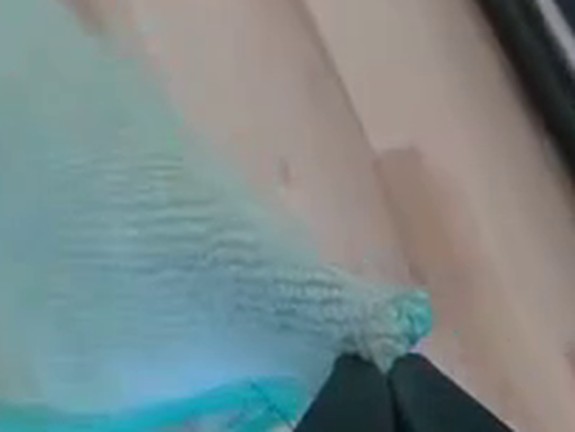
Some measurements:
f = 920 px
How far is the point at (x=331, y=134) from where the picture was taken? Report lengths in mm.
Approx. 442 mm.
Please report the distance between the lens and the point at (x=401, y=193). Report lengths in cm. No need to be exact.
Approx. 43 cm.
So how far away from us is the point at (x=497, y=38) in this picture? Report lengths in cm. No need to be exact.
Approx. 49 cm.
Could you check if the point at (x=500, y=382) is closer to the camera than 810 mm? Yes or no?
Yes.
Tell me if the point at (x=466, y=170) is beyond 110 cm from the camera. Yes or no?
No.
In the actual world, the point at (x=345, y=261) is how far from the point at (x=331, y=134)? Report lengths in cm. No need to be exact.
Approx. 7 cm.
